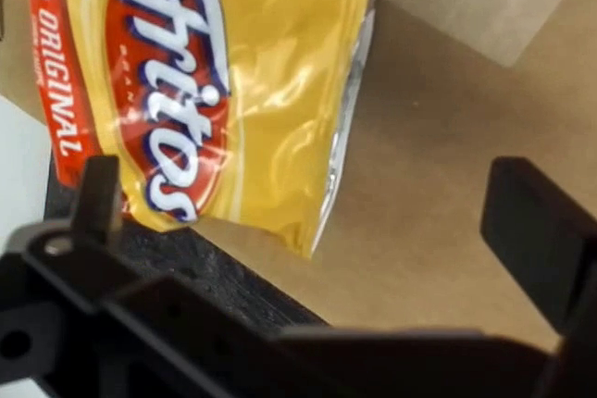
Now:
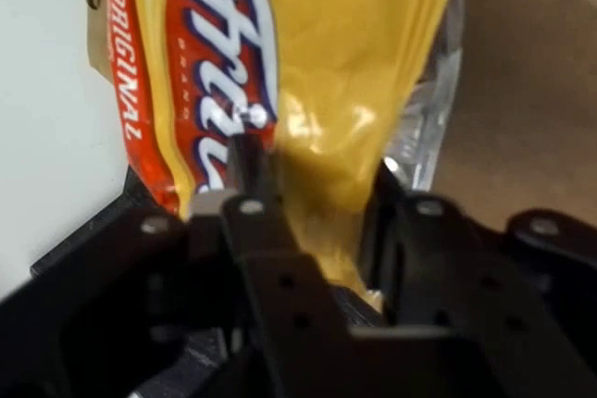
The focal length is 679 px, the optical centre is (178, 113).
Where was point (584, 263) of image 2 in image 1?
on the gripper
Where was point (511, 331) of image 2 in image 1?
on the gripper
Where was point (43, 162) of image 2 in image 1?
out of view
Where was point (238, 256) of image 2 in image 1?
on the gripper
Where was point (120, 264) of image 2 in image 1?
on the gripper
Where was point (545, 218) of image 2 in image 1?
on the gripper
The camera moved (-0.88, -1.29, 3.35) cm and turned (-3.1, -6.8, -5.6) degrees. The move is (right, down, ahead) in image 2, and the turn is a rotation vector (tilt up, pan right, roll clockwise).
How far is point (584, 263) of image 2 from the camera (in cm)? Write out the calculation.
Match in image 1: it moves with the camera, so can't triangulate
Depth ≈ 11.0 cm
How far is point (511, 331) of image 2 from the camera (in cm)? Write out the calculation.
Match in image 1: it moves with the camera, so can't triangulate
Depth ≈ 8.8 cm
